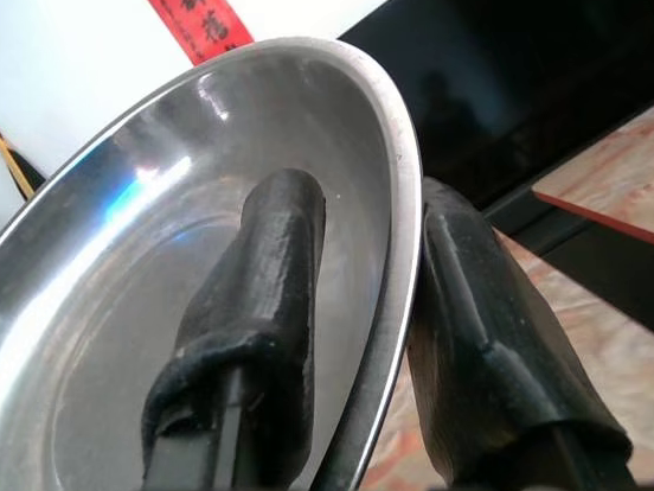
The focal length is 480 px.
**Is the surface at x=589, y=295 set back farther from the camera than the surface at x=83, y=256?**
Yes

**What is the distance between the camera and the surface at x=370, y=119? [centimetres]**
10.5 centimetres

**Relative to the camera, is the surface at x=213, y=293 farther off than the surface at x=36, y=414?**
No

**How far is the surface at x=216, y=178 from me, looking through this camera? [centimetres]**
18.5 centimetres

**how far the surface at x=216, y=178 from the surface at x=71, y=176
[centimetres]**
6.5 centimetres

